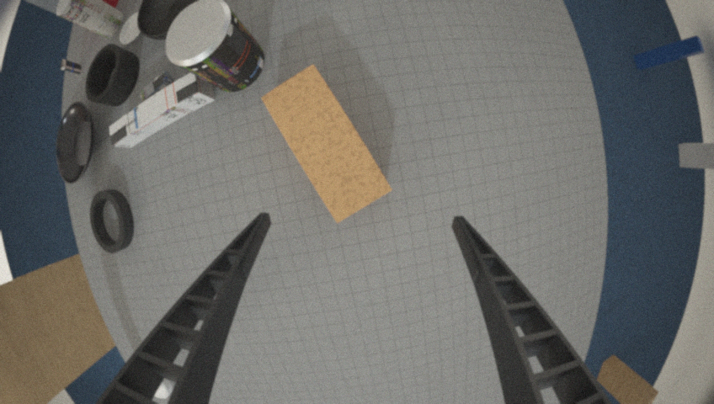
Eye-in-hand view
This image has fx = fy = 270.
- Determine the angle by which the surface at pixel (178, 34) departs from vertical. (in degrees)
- 90 degrees
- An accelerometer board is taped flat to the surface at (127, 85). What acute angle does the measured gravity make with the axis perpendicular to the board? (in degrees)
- 90 degrees
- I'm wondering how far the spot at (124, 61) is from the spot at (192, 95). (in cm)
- 17 cm
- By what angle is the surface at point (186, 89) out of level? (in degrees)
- 0 degrees
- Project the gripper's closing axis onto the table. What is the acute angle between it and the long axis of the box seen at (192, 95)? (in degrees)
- 18 degrees
